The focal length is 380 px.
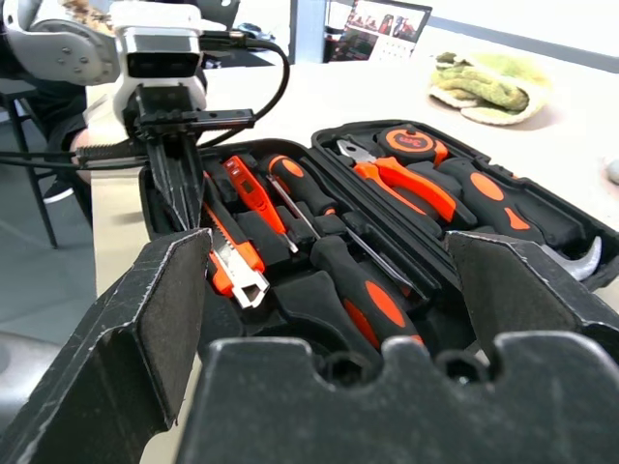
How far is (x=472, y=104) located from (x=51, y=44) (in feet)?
1.573

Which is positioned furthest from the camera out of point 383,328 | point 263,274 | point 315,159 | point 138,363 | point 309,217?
point 315,159

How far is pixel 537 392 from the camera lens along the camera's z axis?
0.142ft

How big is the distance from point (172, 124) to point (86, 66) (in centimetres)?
10.0

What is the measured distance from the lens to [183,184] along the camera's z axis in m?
0.243

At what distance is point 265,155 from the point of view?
13.58 inches

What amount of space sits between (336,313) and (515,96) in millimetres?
440

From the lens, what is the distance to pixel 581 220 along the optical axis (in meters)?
0.273

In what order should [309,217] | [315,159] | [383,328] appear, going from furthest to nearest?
[315,159]
[309,217]
[383,328]

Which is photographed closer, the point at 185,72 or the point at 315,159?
the point at 185,72

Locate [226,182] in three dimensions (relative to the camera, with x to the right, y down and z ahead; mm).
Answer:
(-61, -36, 298)

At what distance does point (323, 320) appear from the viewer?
0.645ft

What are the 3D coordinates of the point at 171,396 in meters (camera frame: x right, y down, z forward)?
(-0.024, 0.030, 0.068)

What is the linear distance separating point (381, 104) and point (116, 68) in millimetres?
364

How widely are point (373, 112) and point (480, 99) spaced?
14.9cm

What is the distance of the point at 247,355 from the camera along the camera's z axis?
0.158 ft

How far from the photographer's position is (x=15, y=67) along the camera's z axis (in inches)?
10.98

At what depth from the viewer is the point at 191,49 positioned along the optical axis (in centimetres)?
21.3

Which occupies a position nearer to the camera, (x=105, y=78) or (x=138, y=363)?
(x=138, y=363)

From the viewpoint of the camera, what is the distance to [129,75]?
0.745 feet

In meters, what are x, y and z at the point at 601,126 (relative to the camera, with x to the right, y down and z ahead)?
(0.410, -0.141, 0.522)

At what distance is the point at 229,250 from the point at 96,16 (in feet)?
0.648

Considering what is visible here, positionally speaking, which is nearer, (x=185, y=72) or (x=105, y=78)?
(x=185, y=72)
